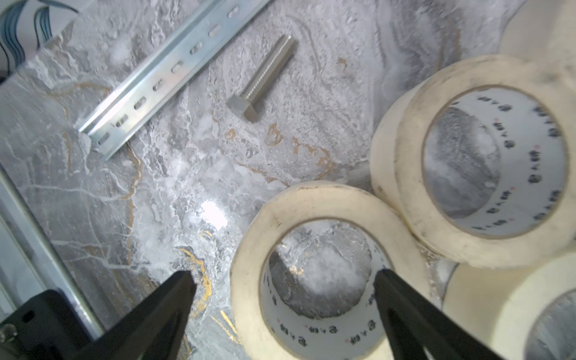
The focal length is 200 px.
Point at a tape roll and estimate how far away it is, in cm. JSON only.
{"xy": [277, 334], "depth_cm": 11.9}
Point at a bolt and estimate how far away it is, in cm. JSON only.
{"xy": [241, 103], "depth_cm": 13.5}
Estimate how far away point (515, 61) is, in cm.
11.2
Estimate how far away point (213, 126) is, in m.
0.16
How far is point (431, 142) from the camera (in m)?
0.15
